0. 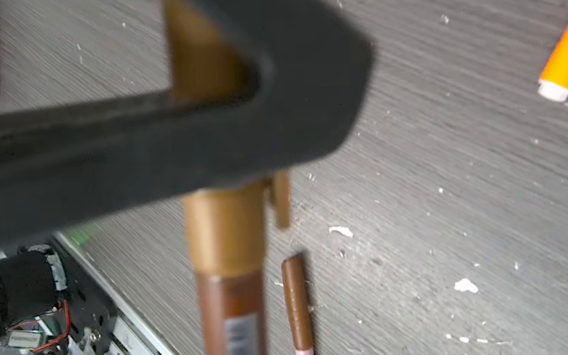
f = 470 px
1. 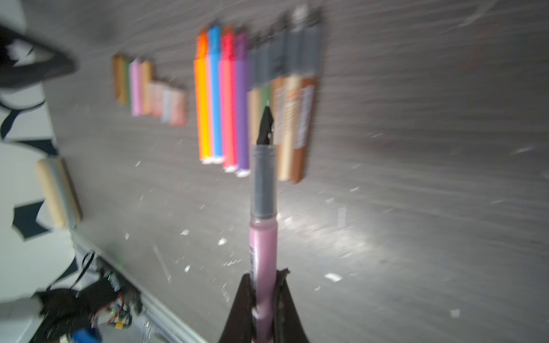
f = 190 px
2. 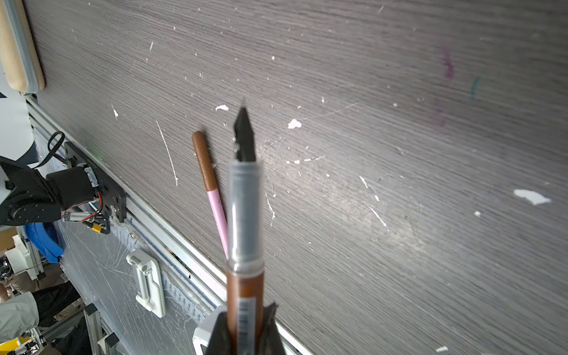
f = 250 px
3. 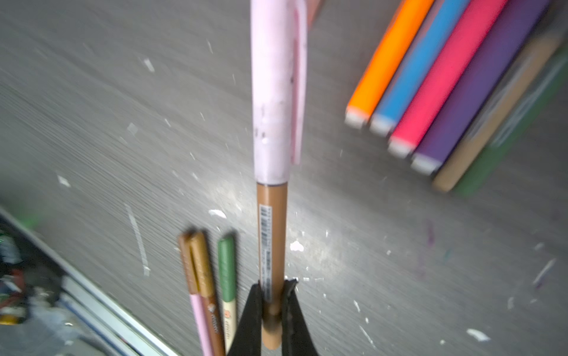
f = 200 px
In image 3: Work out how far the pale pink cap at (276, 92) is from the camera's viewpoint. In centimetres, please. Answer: 6.1 cm
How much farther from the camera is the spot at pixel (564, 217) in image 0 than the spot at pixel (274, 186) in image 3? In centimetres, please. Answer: 15.8 cm
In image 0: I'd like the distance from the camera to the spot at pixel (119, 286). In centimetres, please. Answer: 43.3 cm
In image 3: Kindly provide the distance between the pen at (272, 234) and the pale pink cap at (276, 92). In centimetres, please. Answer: 4.7 cm
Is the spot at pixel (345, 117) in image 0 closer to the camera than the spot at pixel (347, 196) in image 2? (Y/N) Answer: Y
